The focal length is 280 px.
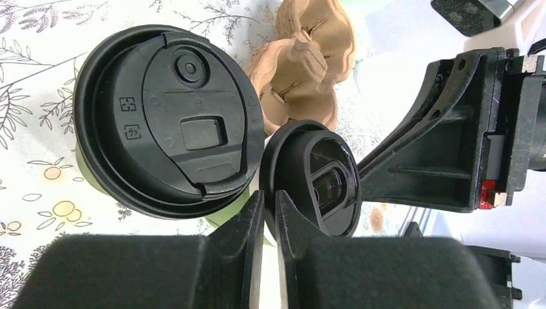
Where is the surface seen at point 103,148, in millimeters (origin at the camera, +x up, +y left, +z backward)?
(3, 62, -99)

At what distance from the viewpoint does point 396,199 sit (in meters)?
0.195

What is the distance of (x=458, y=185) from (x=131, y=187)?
19.5 cm

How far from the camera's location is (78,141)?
96 millimetres

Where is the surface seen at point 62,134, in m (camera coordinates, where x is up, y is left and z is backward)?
(0.016, 0.143, -0.185)

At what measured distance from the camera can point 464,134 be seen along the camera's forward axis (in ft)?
0.580

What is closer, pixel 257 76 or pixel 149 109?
pixel 149 109

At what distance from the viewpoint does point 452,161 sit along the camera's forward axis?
18.6 centimetres

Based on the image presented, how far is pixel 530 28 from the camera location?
0.537ft

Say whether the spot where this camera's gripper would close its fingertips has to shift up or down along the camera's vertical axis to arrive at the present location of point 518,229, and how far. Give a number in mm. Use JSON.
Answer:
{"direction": "down", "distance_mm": 149}

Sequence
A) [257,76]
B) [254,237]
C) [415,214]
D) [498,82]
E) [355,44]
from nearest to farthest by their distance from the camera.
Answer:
1. [254,237]
2. [498,82]
3. [257,76]
4. [355,44]
5. [415,214]

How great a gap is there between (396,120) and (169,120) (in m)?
0.537

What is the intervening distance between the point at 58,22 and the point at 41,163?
10.1cm

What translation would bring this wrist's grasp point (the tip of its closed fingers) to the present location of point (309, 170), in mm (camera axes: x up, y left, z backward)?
(11, -22, -7)

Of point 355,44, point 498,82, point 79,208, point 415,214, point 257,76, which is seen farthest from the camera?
point 415,214

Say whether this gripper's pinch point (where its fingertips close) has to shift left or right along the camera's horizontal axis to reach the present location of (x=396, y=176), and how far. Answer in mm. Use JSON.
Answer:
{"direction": "right", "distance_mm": 88}

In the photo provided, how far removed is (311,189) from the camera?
0.498 ft

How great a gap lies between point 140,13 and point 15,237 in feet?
0.618

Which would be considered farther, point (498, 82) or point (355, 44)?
point (355, 44)

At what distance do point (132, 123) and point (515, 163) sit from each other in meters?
0.205

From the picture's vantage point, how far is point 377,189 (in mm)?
197

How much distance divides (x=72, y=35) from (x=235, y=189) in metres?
0.181

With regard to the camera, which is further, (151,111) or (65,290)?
(151,111)

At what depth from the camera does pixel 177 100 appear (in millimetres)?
112

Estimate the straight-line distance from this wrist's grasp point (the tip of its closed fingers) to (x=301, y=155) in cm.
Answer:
2.7

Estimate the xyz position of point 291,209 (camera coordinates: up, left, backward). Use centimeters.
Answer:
(-2.1, -0.7, -11.1)

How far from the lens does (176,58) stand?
0.376 feet
